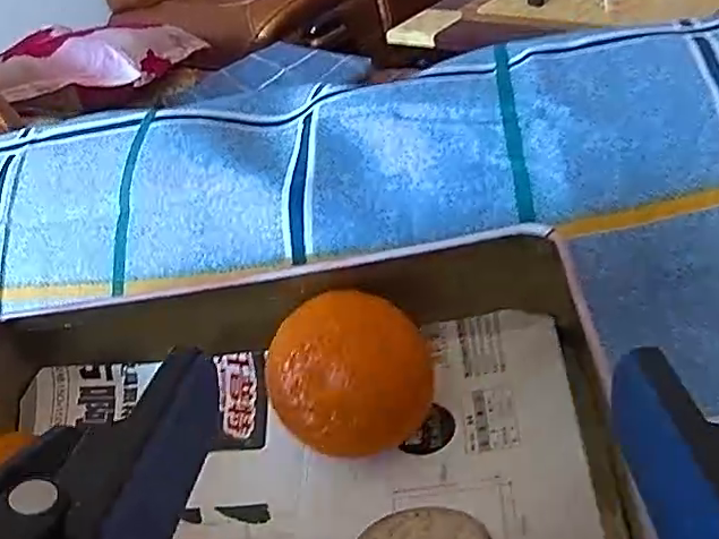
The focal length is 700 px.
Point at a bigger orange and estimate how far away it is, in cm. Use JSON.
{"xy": [349, 367], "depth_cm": 17.7}
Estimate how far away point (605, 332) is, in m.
0.21
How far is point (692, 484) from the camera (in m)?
0.08
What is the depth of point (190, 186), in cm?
26.2
